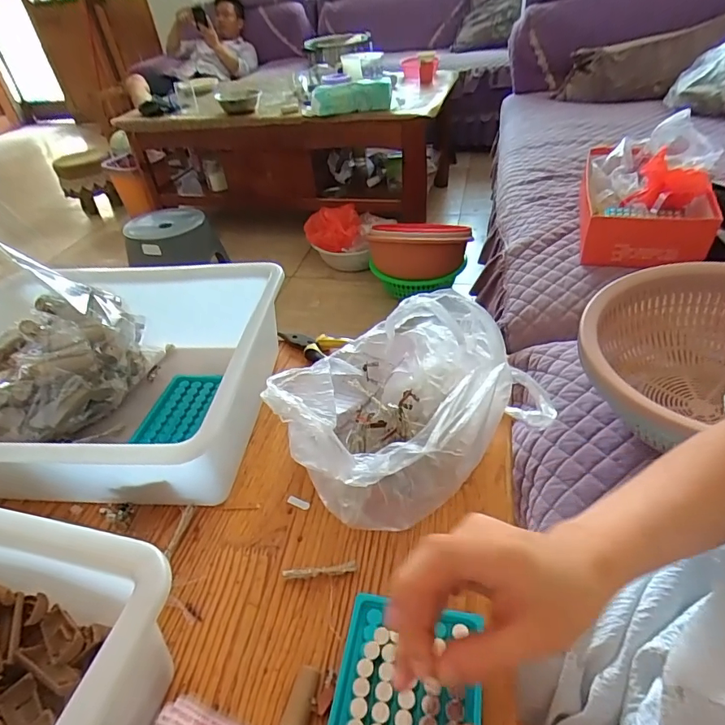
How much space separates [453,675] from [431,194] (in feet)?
7.168

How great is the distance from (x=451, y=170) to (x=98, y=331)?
7.141 ft

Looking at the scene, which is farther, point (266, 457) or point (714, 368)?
point (714, 368)

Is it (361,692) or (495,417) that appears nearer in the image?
(361,692)

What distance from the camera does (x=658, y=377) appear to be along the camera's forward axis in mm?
601

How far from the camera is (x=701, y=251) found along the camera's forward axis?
751mm

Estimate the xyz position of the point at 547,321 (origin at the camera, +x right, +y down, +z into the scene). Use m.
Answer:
(0.315, -0.070, 0.799)

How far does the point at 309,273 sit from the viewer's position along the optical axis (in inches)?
69.83

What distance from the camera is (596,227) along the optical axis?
2.572ft

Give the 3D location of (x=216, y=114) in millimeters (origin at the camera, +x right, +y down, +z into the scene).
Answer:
(-540, -919, 1733)

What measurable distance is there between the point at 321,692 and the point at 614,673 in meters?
0.210

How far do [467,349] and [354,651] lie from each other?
28.2 centimetres

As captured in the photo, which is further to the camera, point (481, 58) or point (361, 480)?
point (481, 58)

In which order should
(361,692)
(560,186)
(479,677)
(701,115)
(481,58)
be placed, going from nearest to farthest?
(479,677)
(361,692)
(560,186)
(701,115)
(481,58)

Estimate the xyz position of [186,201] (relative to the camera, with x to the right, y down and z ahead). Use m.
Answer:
(-0.766, -0.699, 2.039)

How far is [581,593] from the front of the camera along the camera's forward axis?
224 mm

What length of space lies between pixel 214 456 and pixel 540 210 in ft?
2.905

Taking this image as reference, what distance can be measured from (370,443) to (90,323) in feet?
1.016

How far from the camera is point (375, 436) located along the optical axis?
46.2 cm

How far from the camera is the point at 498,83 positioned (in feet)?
6.668

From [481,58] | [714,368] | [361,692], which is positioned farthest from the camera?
[481,58]

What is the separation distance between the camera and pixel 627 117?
132.4cm

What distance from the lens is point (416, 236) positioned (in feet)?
4.592
